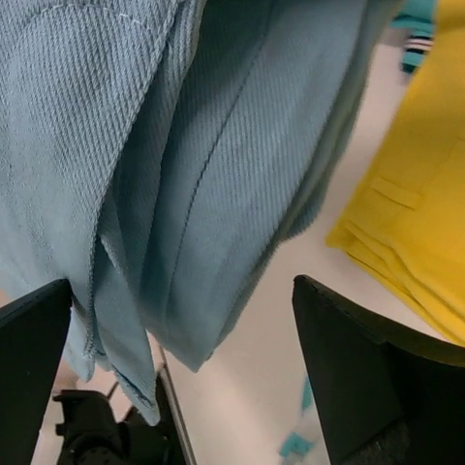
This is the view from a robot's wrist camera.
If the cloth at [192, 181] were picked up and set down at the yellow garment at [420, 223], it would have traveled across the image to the right.
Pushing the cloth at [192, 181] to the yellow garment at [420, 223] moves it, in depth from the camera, farther
